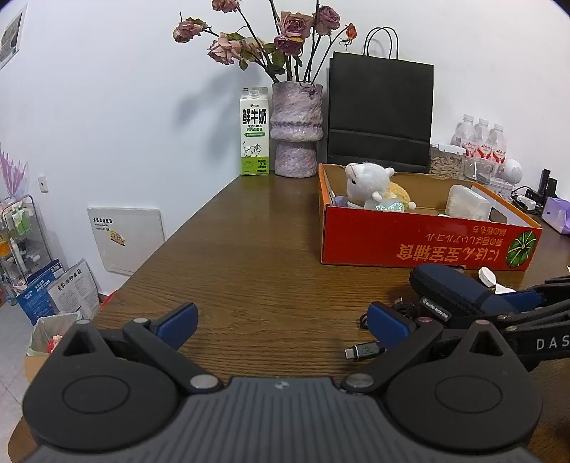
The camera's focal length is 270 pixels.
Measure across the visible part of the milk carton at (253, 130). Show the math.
Actual size ≈ 7.3 cm
Edge pixels: (240, 131), (269, 130)
Apparent size = √((269 - 240)² + (131 - 130)²) = 29 px
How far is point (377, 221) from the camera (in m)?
0.268
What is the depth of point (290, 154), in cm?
63.8
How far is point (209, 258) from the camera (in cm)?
31.8
